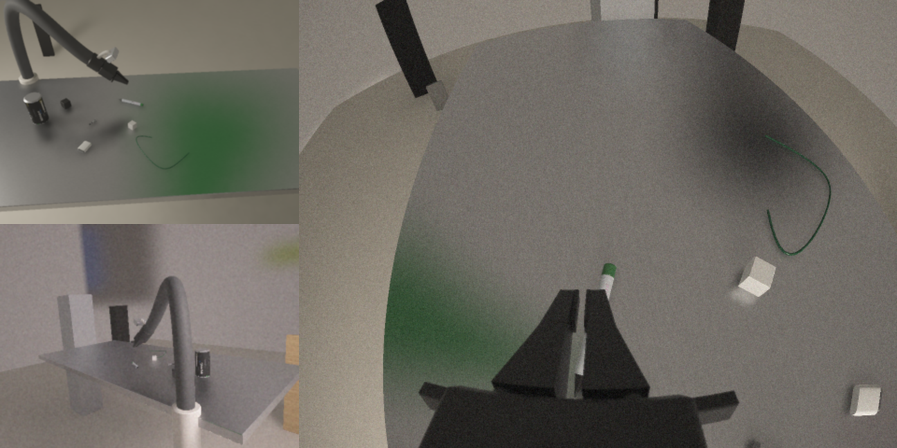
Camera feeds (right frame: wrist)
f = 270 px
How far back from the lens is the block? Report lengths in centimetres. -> 21.2
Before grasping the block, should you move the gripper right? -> yes
